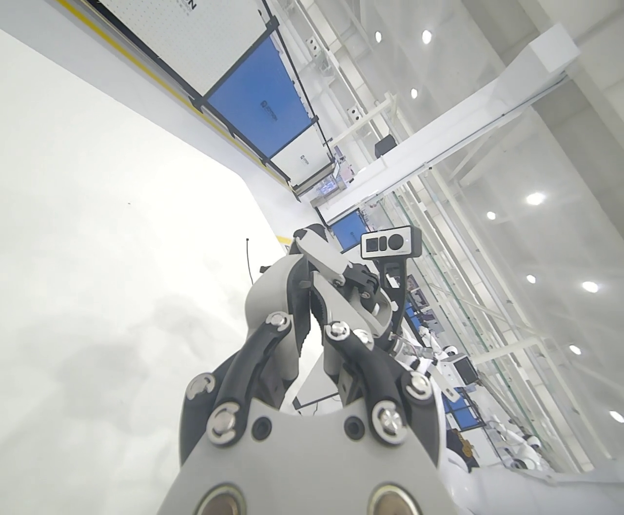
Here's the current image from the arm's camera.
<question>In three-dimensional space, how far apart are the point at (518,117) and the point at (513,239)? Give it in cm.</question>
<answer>191.8 cm</answer>
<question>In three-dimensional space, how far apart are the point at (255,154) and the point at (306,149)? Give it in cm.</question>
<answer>85.0 cm</answer>
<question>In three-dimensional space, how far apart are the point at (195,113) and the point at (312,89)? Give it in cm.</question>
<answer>392.8 cm</answer>
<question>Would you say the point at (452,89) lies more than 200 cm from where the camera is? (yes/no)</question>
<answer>yes</answer>
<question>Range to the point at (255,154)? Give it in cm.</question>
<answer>300.7 cm</answer>
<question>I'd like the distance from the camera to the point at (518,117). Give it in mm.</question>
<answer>2776 mm</answer>
